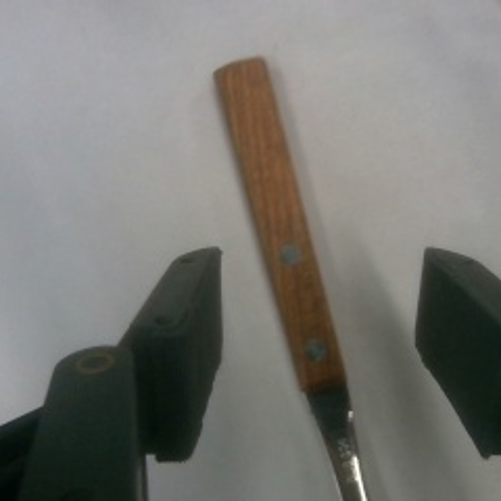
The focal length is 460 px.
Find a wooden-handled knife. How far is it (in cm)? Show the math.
Pixel: (282, 222)
Endpoints: (271, 288), (320, 275)
Apparent span = √((320 - 271)² + (288 - 275)²) = 51 px
Actual span ≈ 1.4 cm
Depth = focal length × actual span / apparent span = 460 × 1.4 / 51 = 12.6 cm
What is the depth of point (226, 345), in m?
0.136
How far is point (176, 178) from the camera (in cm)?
14.3
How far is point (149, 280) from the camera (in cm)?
14.1
